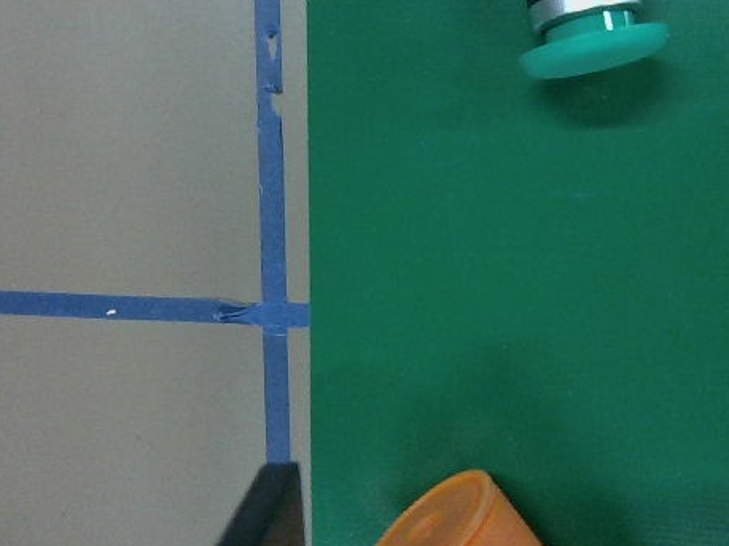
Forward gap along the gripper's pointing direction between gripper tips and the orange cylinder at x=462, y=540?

2.9 cm

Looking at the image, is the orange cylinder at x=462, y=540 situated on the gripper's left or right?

Left

